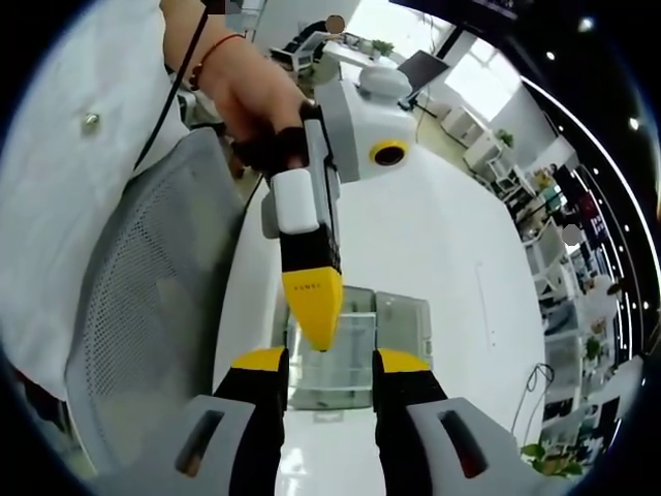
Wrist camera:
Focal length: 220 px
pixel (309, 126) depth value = 0.112 metres
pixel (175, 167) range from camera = 0.172 metres
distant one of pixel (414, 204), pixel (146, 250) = Pixel (414, 204)
